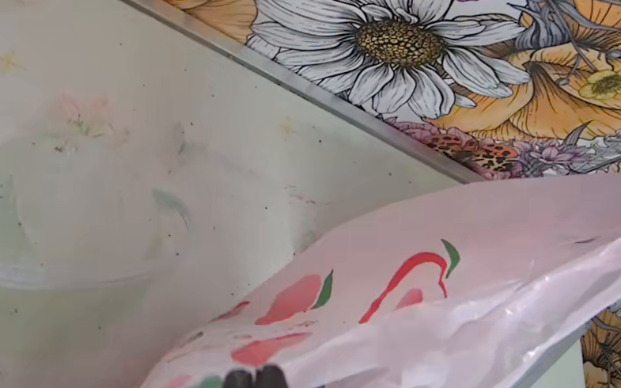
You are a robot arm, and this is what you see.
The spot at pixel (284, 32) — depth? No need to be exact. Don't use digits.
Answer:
six hundred fifty-two millimetres
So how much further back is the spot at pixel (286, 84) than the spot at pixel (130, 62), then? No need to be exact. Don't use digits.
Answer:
one hundred thirty-nine millimetres
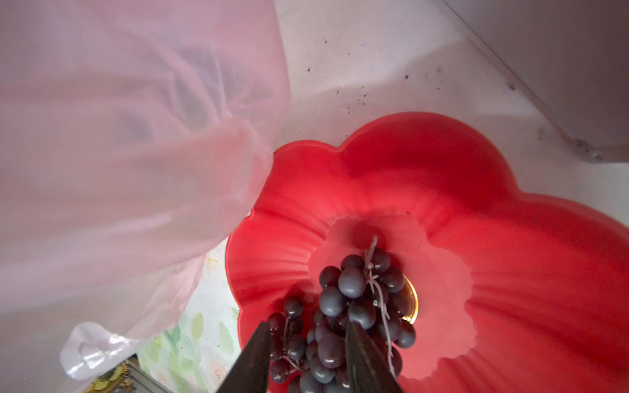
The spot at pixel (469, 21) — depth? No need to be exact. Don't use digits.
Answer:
one hundred twenty-seven millimetres
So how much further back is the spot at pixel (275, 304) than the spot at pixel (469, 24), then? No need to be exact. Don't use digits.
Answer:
eighty-three millimetres
